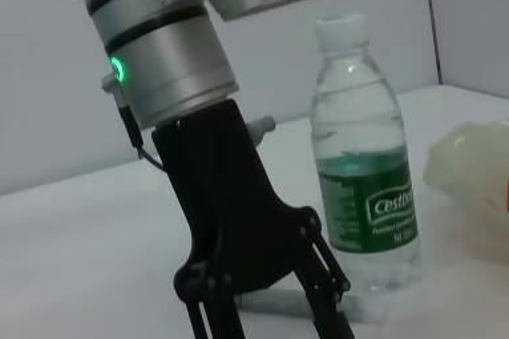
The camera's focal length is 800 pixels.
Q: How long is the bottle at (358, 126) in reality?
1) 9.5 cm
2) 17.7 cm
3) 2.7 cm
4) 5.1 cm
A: 2) 17.7 cm
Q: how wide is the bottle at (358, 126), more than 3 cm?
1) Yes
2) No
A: 1) Yes
